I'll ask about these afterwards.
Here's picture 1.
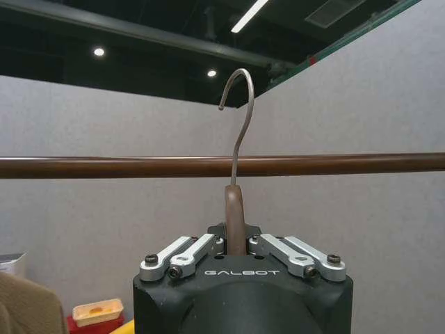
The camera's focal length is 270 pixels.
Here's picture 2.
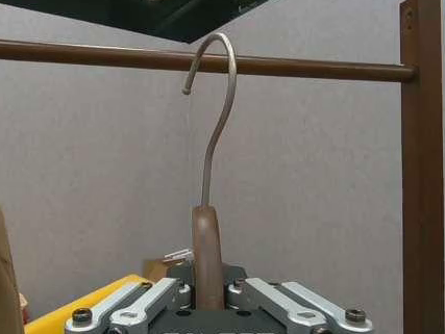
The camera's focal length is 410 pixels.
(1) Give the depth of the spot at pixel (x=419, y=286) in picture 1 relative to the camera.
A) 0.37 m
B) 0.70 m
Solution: B
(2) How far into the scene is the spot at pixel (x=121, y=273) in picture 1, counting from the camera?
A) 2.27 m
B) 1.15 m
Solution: B
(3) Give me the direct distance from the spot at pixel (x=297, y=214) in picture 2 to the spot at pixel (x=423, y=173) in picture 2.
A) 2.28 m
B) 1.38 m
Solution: B
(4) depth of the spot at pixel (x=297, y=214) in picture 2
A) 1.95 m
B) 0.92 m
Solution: A
